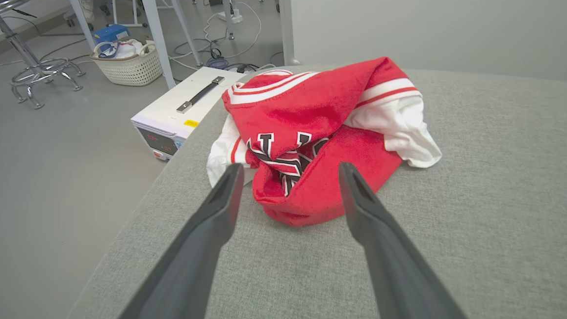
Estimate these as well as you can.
What's the z-distance of the wicker basket located at x=127, y=61 from the camera in cm? -> 105.7 centimeters
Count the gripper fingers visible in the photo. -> Two
What distance separates the spot at x=322, y=19 from the camera in cm? -> 57.1 centimeters
Quick sanity check: the garment located at x=311, y=133 more than 8 centimeters out from the camera? -> yes
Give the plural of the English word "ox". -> Oxen
distance from camera to the stool located at x=17, y=40 in cm? -> 101.0 centimeters
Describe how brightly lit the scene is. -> Bright, even indoor lighting
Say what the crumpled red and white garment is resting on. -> It is resting on a grey, fabric-like surface.
